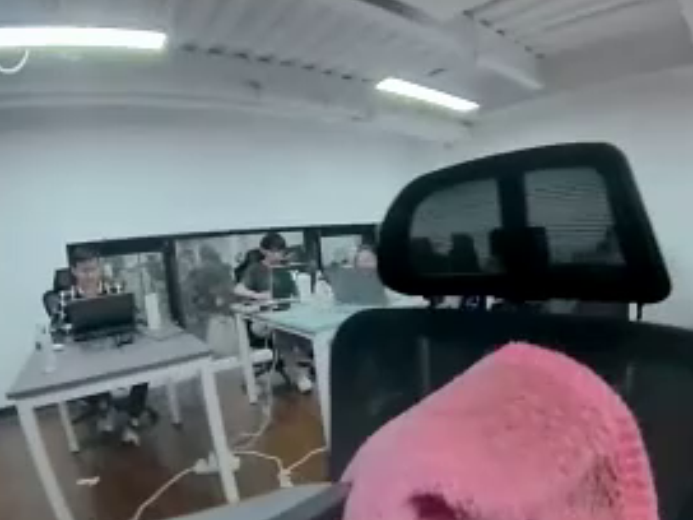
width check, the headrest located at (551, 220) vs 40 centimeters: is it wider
No.
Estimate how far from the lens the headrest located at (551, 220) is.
Along the camera's viewing axis, the headrest located at (551, 220) is 38.1 centimeters out.
